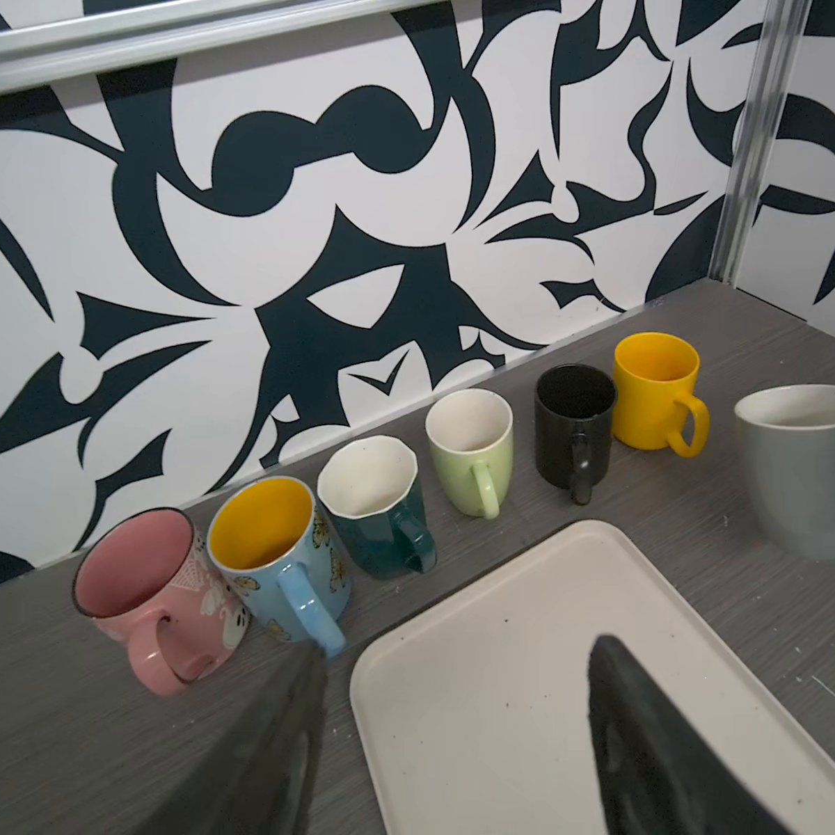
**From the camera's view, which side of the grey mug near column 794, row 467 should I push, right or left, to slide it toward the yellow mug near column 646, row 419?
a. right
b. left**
a

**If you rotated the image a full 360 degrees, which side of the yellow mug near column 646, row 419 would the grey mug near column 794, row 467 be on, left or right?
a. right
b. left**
a

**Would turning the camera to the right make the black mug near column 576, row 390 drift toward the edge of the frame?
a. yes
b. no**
b

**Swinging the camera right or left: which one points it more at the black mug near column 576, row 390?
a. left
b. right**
b

